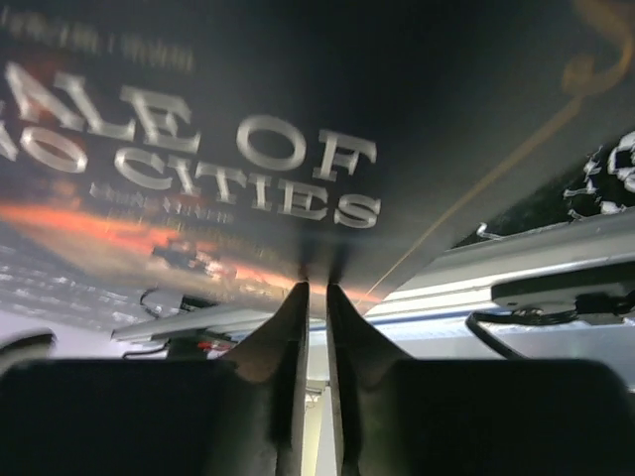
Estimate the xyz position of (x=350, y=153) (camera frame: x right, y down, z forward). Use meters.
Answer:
(0.006, -0.018, 0.081)

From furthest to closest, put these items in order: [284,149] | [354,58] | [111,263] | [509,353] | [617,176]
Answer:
[509,353] → [111,263] → [617,176] → [284,149] → [354,58]

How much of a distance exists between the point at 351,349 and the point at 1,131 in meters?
0.094

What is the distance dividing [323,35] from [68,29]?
42 millimetres

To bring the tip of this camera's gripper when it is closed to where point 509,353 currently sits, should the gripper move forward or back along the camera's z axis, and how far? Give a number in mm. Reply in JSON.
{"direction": "forward", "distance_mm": 72}

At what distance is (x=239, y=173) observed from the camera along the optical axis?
0.092 meters

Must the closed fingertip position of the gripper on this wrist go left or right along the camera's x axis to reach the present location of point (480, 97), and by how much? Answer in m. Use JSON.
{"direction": "right", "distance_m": 0.028}

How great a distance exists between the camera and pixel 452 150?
7.6cm

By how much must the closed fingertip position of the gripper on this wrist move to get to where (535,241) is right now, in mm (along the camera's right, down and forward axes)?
(108, -20, 42)

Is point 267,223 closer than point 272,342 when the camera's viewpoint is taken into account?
No

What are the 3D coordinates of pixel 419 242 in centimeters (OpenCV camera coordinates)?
(2.8, 0.0, 11.0)

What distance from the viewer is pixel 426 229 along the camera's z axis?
4.07 inches

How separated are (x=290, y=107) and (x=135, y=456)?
0.195 ft

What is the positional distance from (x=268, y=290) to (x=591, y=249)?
0.522ft

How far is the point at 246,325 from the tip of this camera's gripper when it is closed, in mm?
345

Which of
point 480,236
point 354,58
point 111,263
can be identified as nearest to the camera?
point 354,58

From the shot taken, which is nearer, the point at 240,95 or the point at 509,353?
the point at 240,95

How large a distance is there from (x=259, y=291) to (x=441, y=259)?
0.113 m

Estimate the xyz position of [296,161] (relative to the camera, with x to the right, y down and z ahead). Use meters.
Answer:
(-0.006, -0.018, 0.085)

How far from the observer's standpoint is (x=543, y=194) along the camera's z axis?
0.494 feet

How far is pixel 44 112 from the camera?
0.266 ft

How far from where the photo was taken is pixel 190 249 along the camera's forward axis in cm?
13.8

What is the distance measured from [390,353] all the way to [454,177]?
1.58 inches

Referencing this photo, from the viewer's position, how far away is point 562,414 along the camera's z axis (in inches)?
1.22

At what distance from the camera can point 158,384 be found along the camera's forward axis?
3.4 centimetres

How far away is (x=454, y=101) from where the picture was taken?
6.6 centimetres

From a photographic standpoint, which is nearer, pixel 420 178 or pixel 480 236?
pixel 420 178
